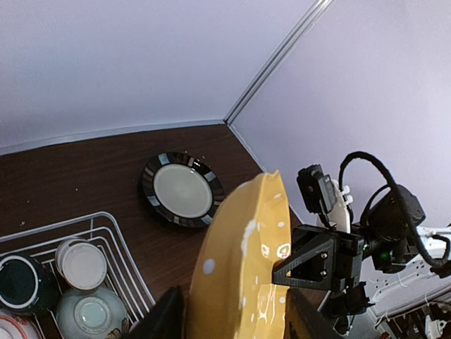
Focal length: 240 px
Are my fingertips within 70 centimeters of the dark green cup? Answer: Yes.
